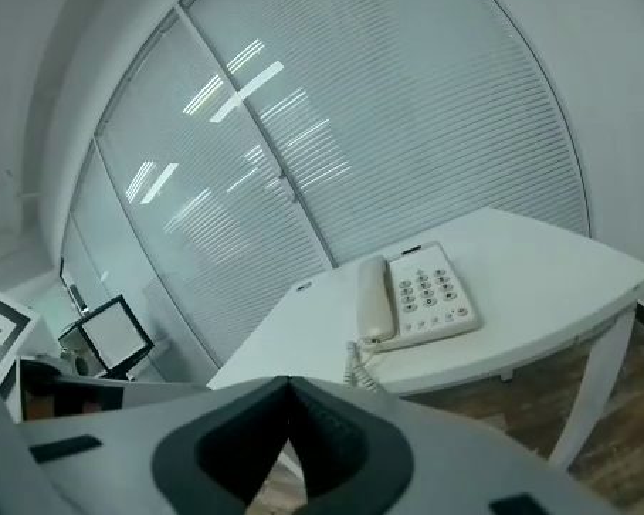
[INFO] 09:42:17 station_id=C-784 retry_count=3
**Question:** Between the spot at pixel (410, 81) and the telephone at (416, 300), what's the distance in cm? Number only.
**Answer:** 74.4

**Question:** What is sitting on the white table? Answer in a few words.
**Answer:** A white corded telephone.

**Question:** What's the depth of the spot at pixel (139, 146) in this frame in cm? Number only.
**Answer:** 90.1

**Question:** How far away from the viewer does the telephone at (416, 300) sit in cm? Number only.
**Answer:** 33.0

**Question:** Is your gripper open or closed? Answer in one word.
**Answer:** Closed

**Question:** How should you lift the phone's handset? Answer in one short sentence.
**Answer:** Grip it around the middle and lift it gently, without pulling the coiled cord tight.

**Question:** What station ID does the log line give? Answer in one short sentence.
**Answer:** The station ID is C-784.

**Question:** From where this photo was taken, how far away is the spot at pixel (190, 314) in cm? Number only.
**Answer:** 121.6

